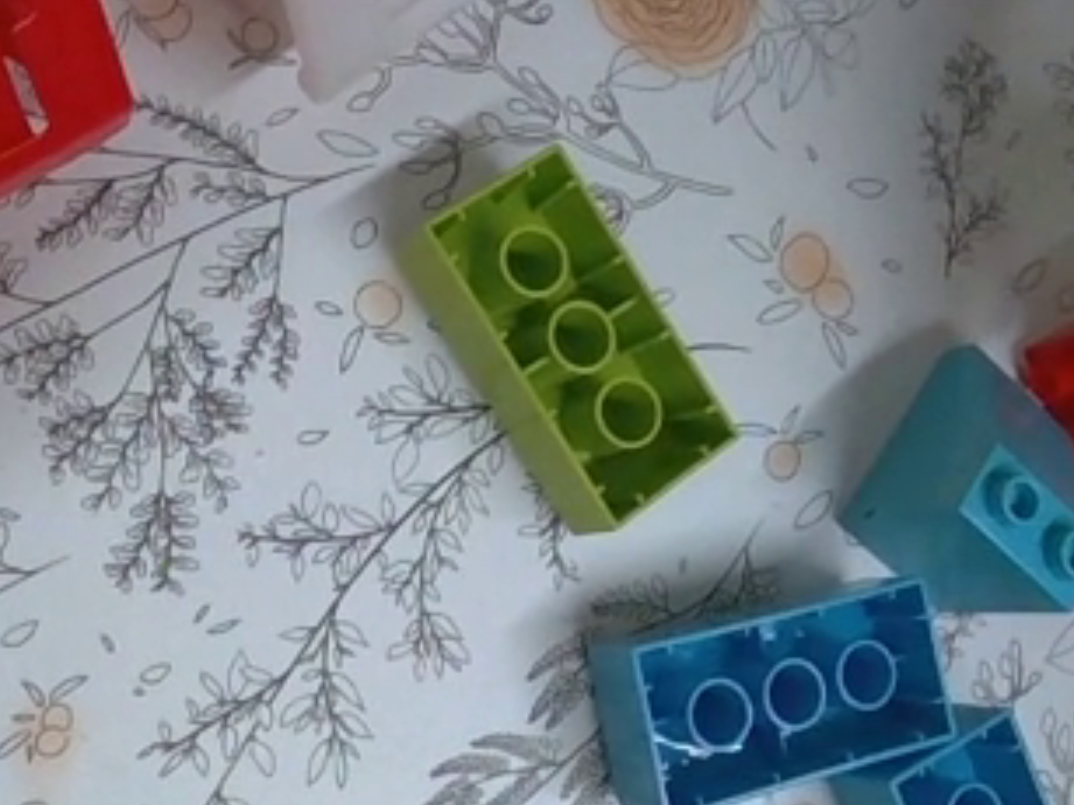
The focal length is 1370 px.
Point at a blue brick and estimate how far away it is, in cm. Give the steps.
Location: (764, 698)
Endpoints: (757, 618), (792, 778)
Size in the image = √((792 − 757)² + (778 − 618)²) = 164 px
Physical size ≈ 3.0 cm
Depth = focal length × physical size / size in the image = 1370 × 3.0 / 164 = 25.1 cm
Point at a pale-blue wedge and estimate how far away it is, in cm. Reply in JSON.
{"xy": [977, 488], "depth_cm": 24.8}
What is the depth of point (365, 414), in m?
0.252
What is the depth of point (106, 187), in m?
0.242
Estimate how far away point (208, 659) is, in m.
0.239
